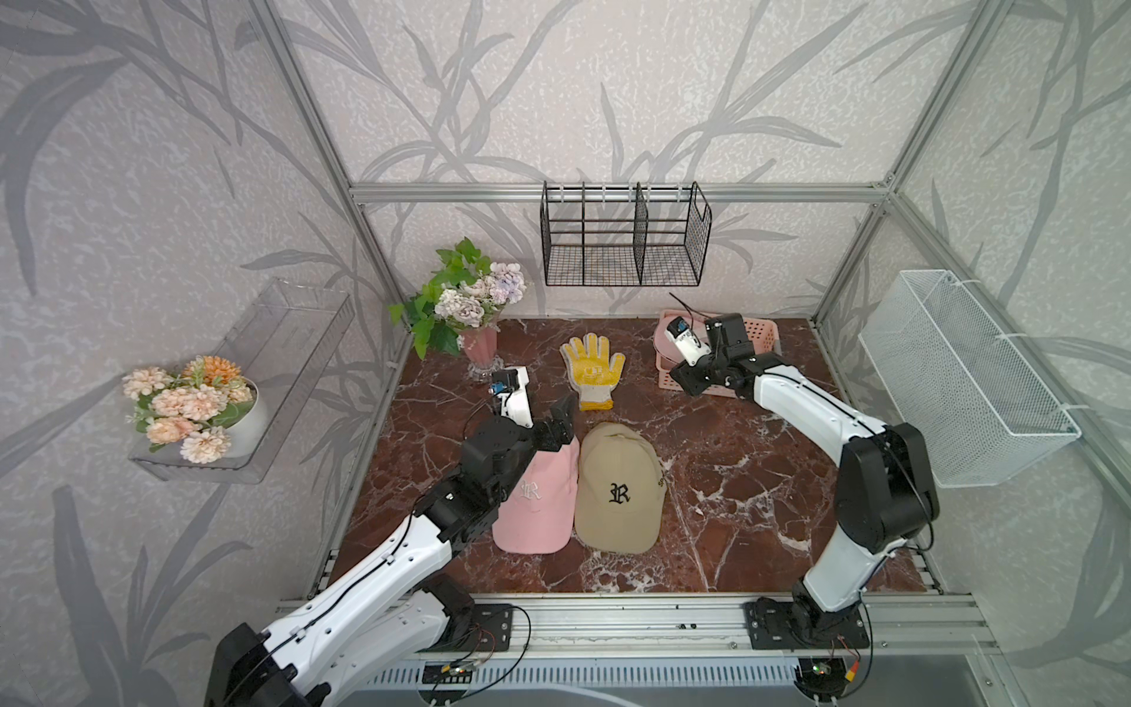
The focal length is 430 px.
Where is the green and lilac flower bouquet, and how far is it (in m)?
(463, 301), 0.843 m
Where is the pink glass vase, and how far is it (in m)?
(485, 364), 1.071 m
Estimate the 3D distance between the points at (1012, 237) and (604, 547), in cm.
87.5
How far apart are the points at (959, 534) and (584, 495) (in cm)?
70.8
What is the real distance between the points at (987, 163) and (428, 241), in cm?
114.4
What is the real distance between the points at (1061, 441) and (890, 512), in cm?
33.2
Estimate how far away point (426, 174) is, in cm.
94.8
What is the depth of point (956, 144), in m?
0.813
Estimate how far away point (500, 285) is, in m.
0.902
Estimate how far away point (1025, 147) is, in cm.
68.6
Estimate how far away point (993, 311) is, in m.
0.716
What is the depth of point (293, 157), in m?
0.817
